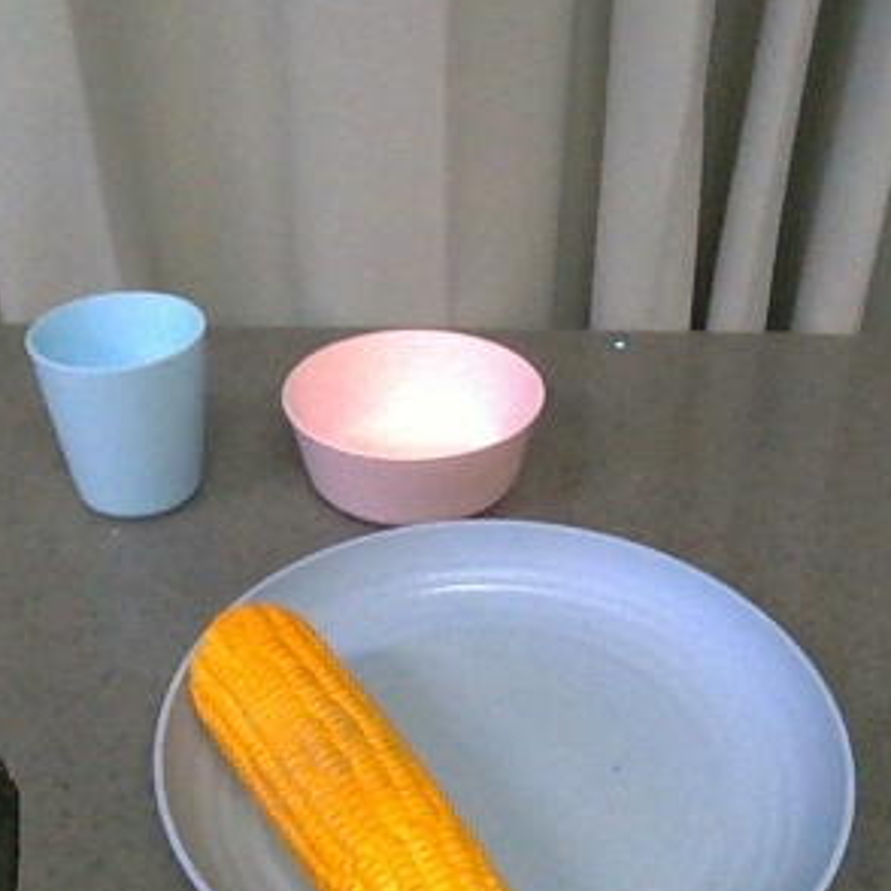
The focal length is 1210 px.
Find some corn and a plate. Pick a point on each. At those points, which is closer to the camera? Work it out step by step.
Corn: pixel (368, 819), depth ≈ 33.9 cm
Plate: pixel (631, 734), depth ≈ 42.7 cm
Comparison: 33.9 < 42.7
Closer to the camera: corn
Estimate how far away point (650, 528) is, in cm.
54.1
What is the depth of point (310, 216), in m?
0.675
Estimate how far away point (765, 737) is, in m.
0.414
